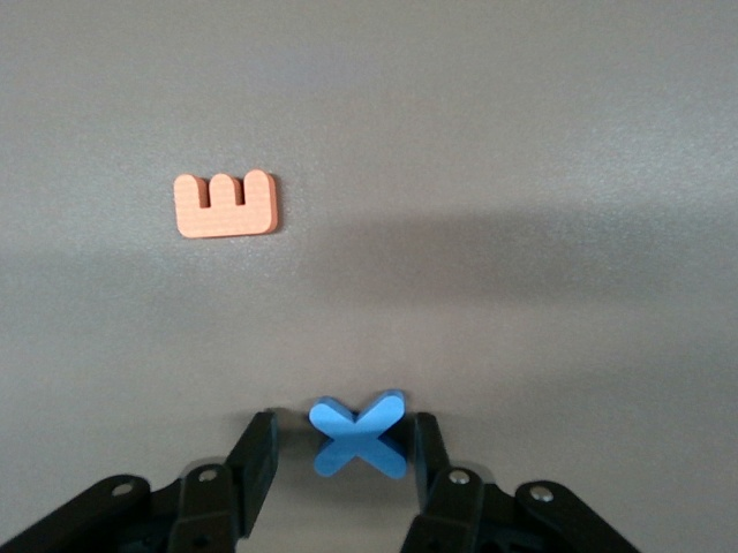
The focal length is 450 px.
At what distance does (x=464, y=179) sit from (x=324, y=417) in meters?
0.092

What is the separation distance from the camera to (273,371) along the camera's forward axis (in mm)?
157

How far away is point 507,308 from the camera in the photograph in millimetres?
150

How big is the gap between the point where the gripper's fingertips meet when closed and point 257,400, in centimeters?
3.7

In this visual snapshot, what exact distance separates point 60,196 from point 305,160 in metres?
0.087

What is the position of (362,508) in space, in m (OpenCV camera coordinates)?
(-0.004, 0.082, 0.161)

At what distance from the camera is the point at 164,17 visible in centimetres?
14.6

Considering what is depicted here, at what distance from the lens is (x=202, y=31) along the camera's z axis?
146 mm

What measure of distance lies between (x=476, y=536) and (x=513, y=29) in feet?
0.475

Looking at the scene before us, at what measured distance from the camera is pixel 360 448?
0.491 feet

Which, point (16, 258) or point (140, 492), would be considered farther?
point (16, 258)

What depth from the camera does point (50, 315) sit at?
0.520ft

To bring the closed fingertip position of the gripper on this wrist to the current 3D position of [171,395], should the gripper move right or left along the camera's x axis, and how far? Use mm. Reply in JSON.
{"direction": "left", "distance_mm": 62}

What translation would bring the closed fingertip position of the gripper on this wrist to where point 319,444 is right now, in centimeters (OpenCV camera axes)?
(-0.8, -0.4, -0.5)

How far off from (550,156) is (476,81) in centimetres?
3.4

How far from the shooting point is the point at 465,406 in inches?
6.10

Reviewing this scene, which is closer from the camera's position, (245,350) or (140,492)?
(140,492)

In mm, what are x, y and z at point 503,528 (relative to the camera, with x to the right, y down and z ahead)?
(31, 58, 104)

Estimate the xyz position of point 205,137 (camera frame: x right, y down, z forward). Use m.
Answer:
(-0.056, -0.048, 0.149)

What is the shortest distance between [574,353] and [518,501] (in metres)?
0.063

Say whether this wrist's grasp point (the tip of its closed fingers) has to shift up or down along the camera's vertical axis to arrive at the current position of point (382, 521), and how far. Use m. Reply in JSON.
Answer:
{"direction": "down", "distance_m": 0.025}

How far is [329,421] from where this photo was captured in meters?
0.149

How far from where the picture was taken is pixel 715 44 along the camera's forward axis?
0.139 metres

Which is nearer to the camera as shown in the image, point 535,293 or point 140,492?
point 140,492

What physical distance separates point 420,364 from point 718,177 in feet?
0.375
